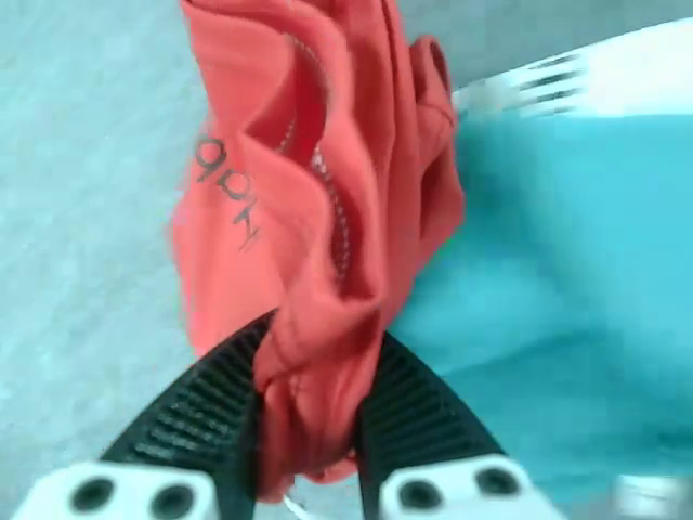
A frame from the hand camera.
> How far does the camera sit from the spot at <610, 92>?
17 centimeters or so.
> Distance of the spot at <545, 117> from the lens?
I'd estimate 18 centimeters.
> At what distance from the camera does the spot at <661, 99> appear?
The camera is 17 centimeters from the spot at <661, 99>.
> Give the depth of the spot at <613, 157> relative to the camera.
It's 18 centimeters away.
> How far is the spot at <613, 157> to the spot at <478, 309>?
roughly 7 centimeters
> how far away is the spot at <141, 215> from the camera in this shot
Approximately 27 centimeters.
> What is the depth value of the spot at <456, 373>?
The camera is 20 centimeters from the spot at <456, 373>.
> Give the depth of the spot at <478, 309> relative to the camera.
That's 20 centimeters.
